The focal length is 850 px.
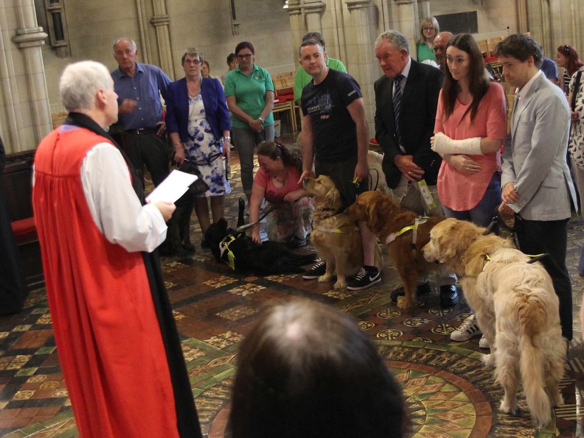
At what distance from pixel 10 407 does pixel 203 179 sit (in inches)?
122

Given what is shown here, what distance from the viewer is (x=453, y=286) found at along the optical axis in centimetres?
564

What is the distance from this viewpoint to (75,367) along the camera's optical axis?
3563 mm

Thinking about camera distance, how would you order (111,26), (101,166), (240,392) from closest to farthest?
(240,392), (101,166), (111,26)

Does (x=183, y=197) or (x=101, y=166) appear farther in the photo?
(x=183, y=197)

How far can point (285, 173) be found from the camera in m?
6.91

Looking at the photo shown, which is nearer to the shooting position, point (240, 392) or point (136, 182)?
point (240, 392)

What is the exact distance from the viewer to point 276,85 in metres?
14.3

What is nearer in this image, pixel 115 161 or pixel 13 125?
pixel 115 161

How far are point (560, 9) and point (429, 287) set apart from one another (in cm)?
1048

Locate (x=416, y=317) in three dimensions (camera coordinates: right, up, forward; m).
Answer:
(0.79, -0.62, 5.44)

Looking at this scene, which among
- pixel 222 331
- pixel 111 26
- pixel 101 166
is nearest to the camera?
pixel 101 166

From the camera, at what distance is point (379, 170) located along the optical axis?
7.26 meters

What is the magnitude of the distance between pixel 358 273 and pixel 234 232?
1.24m

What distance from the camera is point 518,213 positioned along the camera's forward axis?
4.60 metres

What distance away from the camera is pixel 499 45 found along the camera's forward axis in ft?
14.9

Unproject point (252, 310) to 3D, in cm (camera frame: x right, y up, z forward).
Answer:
(-27, -63, 597)

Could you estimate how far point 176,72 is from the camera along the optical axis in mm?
14793

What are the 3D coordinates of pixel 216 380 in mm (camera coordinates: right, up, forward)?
(-422, -903, 4846)

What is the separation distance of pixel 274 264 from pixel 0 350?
2.11 meters

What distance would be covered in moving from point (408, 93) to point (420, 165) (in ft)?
1.67

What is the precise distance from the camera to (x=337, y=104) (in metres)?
6.03

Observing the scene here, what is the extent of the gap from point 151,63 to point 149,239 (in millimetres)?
12313
